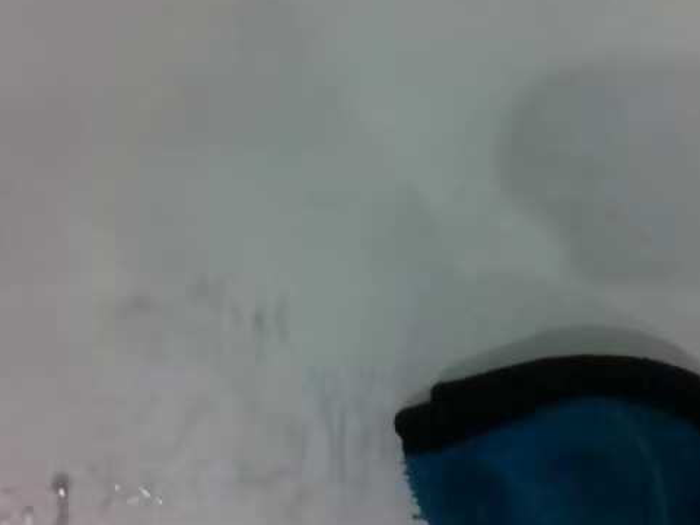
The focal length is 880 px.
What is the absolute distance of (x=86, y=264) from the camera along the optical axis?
0.204 metres

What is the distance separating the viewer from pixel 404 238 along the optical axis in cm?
20.8

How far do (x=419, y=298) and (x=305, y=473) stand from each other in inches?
1.90

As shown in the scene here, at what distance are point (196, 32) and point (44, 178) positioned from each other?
0.153 ft

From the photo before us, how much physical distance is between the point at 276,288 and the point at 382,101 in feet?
0.166

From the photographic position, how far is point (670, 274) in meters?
0.206

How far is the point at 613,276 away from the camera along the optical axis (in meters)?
0.206

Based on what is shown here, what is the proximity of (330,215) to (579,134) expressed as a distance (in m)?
0.063

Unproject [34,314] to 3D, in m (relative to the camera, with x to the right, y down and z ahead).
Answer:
(-0.070, 0.012, 0.204)

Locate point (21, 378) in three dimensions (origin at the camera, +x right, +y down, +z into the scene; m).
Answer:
(-0.073, 0.026, 0.204)

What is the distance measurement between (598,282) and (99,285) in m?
0.115

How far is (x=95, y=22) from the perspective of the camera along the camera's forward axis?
201mm

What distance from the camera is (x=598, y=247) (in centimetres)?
20.7

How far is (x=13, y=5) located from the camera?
0.656 ft

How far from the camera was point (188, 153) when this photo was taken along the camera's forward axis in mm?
205

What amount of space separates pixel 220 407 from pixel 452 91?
9.2 cm

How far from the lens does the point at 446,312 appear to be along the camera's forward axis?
8.17 inches

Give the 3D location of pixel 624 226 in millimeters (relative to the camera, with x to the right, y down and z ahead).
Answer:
(65, -8, 207)
